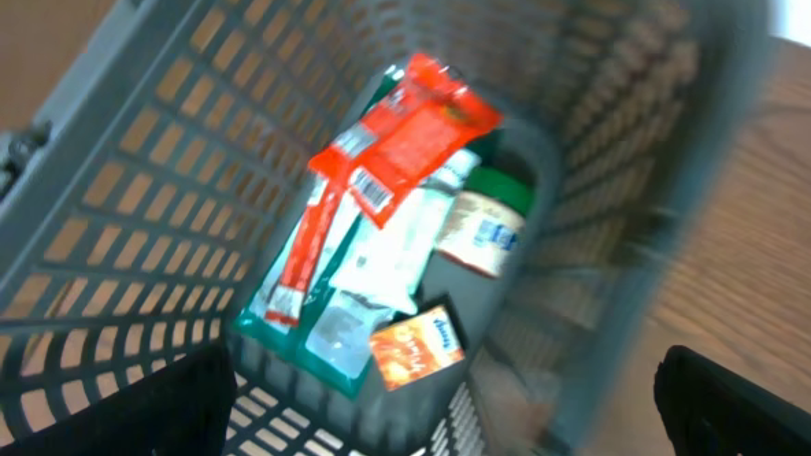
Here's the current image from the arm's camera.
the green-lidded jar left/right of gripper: right
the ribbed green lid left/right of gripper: right
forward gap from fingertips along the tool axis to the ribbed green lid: 29 cm
